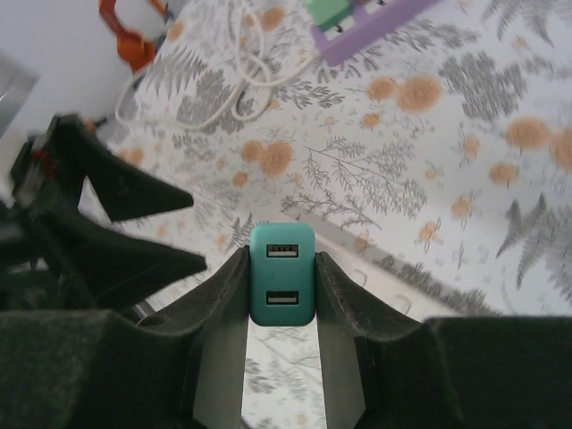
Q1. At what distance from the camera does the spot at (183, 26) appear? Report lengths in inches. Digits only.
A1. 24.1

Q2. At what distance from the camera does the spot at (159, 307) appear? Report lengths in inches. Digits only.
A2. 18.2

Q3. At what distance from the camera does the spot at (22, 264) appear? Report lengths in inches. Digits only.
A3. 9.0

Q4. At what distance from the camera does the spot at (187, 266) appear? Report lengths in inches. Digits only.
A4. 10.3

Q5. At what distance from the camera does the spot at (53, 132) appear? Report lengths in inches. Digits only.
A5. 9.7

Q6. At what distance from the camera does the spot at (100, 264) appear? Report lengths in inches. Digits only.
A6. 8.9

